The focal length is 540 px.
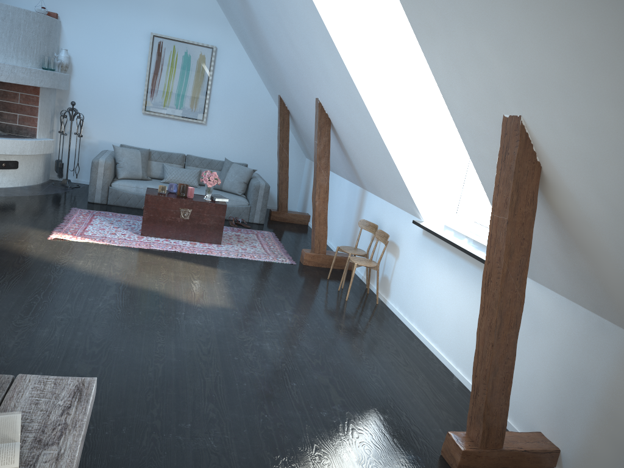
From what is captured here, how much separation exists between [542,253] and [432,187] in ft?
5.96

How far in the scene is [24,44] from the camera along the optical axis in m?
7.00

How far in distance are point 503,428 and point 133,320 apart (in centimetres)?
261

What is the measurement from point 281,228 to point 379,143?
3404 millimetres

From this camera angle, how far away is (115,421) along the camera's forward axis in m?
2.78

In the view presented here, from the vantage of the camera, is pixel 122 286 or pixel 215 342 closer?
pixel 215 342

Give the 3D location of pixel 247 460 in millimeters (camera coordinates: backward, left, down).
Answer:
(-2665, 317, 1119)

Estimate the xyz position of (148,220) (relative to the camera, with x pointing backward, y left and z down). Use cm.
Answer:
(-614, 185, -15)

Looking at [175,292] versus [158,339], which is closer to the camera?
[158,339]

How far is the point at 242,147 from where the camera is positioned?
8.82m

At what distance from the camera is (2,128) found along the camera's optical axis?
24.3 ft

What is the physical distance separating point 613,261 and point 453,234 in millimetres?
2047

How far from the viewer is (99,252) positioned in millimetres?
5327

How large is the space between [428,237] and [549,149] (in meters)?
2.40

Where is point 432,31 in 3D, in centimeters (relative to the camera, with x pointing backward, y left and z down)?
(-273, -61, -102)

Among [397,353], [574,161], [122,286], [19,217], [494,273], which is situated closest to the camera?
[574,161]

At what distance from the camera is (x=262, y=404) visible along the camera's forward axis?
10.5ft

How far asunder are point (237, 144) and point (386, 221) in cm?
394

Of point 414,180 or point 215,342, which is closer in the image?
point 215,342

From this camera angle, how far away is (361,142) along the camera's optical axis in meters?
5.27

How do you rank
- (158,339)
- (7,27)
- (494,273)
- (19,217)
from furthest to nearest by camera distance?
1. (7,27)
2. (19,217)
3. (158,339)
4. (494,273)

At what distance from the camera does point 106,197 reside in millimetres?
7287

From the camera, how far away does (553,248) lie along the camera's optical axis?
2.90 m
